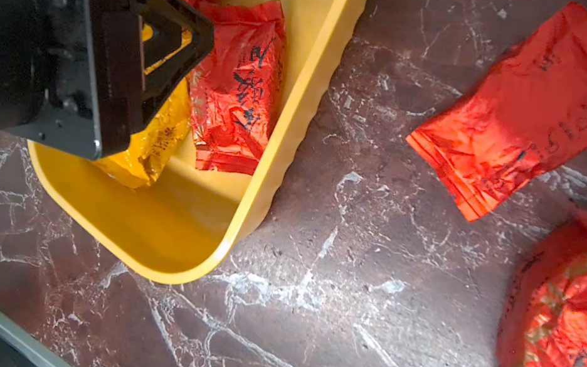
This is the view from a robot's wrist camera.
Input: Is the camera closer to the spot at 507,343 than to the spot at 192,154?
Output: yep
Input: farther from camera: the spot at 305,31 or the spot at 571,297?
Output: It's the spot at 305,31.
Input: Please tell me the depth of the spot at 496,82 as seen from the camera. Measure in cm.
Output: I'd say 20.0 cm.
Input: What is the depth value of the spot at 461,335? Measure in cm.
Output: Somewhere near 24.1 cm.
